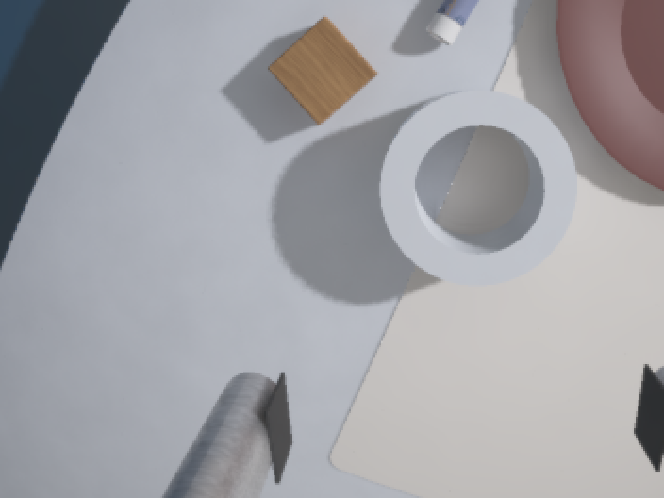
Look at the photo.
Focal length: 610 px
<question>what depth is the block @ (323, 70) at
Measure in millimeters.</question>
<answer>approx. 358 mm</answer>
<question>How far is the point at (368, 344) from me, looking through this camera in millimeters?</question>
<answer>approx. 428 mm</answer>
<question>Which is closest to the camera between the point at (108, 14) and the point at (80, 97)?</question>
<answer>the point at (80, 97)</answer>
